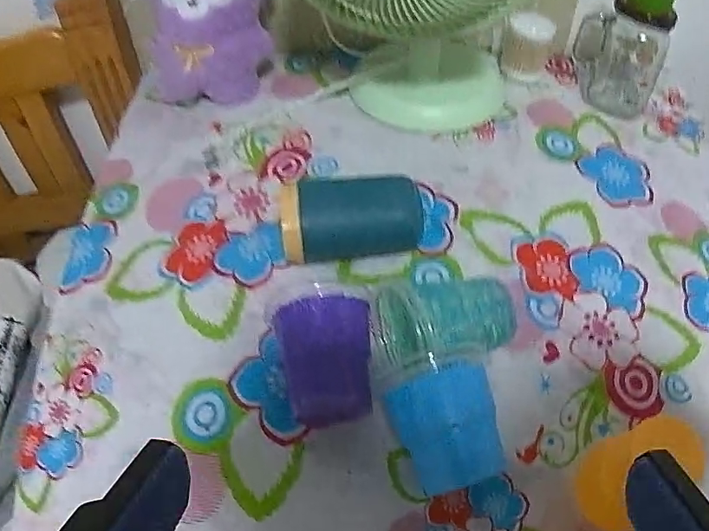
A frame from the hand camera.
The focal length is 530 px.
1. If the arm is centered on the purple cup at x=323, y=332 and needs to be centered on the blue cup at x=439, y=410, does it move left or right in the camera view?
Right
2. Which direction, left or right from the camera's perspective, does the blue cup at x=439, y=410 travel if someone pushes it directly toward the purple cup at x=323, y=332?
Left
